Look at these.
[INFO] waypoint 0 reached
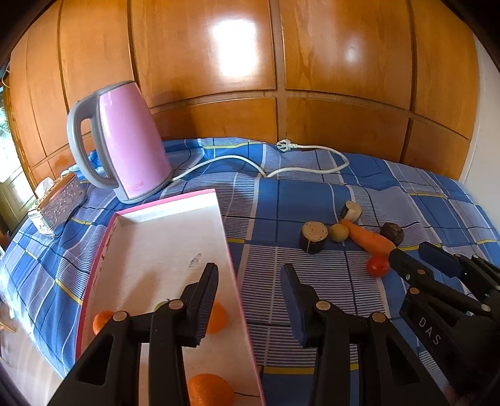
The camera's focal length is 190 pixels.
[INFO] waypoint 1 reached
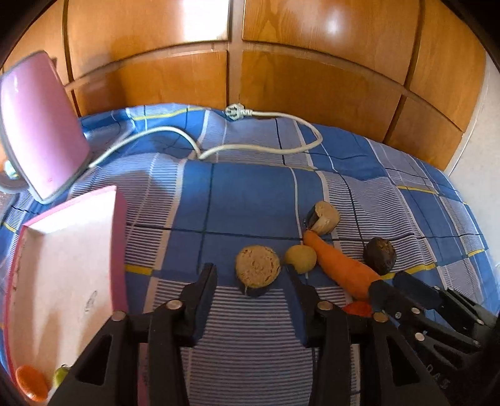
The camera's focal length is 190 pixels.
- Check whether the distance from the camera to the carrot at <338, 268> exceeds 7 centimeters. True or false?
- true
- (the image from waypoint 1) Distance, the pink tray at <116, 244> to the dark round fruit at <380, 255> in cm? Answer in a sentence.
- In the real scene, the pink tray at <116, 244> and the dark round fruit at <380, 255> are separated by 24.7 centimeters, point to point.
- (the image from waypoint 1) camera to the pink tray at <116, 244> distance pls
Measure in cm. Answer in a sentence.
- The pink tray at <116, 244> has a depth from the camera of 13.8 centimeters.
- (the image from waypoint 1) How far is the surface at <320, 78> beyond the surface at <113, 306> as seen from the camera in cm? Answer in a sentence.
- Along the optical axis, the surface at <320, 78> is offset behind the surface at <113, 306> by 18.2 centimeters.
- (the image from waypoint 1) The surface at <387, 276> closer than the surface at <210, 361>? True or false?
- false
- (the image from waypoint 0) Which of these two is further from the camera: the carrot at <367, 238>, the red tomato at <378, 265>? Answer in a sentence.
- Between the carrot at <367, 238> and the red tomato at <378, 265>, the one lying at greater depth is the carrot.
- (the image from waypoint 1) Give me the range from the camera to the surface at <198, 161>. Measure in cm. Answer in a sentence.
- The distance from the camera to the surface at <198, 161> is 21.8 centimeters.
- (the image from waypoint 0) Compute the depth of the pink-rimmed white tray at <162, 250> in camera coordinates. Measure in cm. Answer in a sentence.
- The camera's distance to the pink-rimmed white tray at <162, 250> comes out to 24.7 centimeters.
